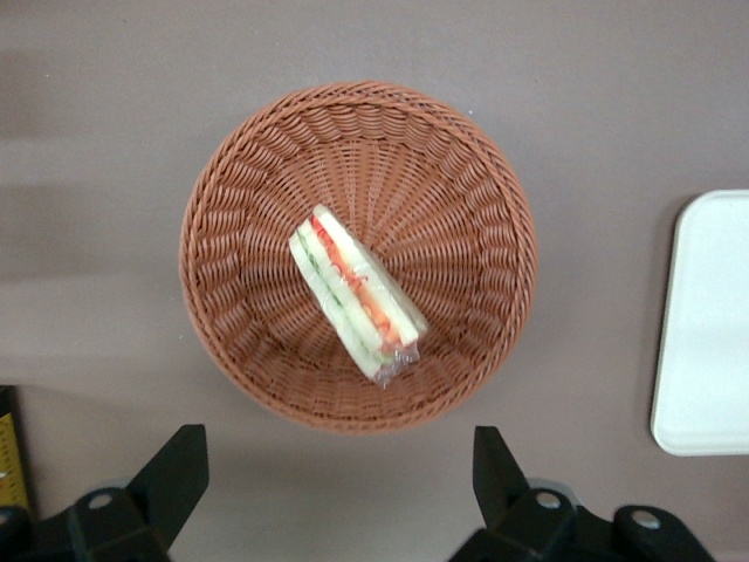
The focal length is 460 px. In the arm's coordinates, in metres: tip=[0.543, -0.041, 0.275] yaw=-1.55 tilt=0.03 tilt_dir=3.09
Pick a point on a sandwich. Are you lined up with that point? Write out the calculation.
Sandwich: at (355, 293)
Where the gripper would land: (359, 315)
Offset right in the picture ≈ -0.004 m
Offset up in the picture ≈ 0.014 m
Picture right, in the arm's axes = (cos(yaw), sin(yaw)) = (cos(-1.55), sin(-1.55)) = (0.021, -1.000)
Picture up, in the arm's axes = (-sin(yaw), cos(yaw)) = (1.000, 0.021)
Move = offset right * picture right + offset up * picture up = -0.004 * (0.021, -1.000) + 0.014 * (1.000, 0.021) = (0.014, 0.004) m
Target = tip + move = (0.543, -0.041) + (0.014, 0.004) = (0.557, -0.037) m
Distance to move = sqrt(0.014^2 + 0.004^2) = 0.015 m
Lined up (within 0.02 m)? 0.015 < 0.02, so yes
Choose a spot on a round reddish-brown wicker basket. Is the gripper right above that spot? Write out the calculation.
Round reddish-brown wicker basket: at (234, 177)
Where the gripper would land: (359, 315)
Offset right in the picture ≈ -0.102 m
Offset up in the picture ≈ 0.100 m
Picture right, in the arm's axes = (cos(yaw), sin(yaw)) = (cos(-1.55), sin(-1.55)) = (0.021, -1.000)
Picture up, in the arm's axes = (-sin(yaw), cos(yaw)) = (1.000, 0.021)
Move = offset right * picture right + offset up * picture up = -0.102 * (0.021, -1.000) + 0.100 * (1.000, 0.021) = (0.098, 0.104) m
Target = tip + move = (0.543, -0.041) + (0.098, 0.104) = (0.641, 0.063) m
Distance to move = sqrt(0.098^2 + 0.104^2) = 0.143 m
Lined up (within 0.02 m)? 0.143 >= 0.02, so no
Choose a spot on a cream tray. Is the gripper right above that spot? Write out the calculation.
Cream tray: at (707, 328)
Where the gripper would land: (359, 315)
Offset right in the picture ≈ 0.337 m
Offset up in the picture ≈ -0.045 m
Picture right, in the arm's axes = (cos(yaw), sin(yaw)) = (cos(-1.55), sin(-1.55)) = (0.021, -1.000)
Picture up, in the arm's axes = (-sin(yaw), cos(yaw)) = (1.000, 0.021)
Move = offset right * picture right + offset up * picture up = 0.337 * (0.021, -1.000) + (-0.045) * (1.000, 0.021) = (-0.038, -0.338) m
Target = tip + move = (0.543, -0.041) + (-0.038, -0.338) = (0.505, -0.379) m
Distance to move = sqrt((-0.038)^2 + (-0.338)^2) = 0.340 m
Lined up (within 0.02 m)? 0.340 >= 0.02, so no
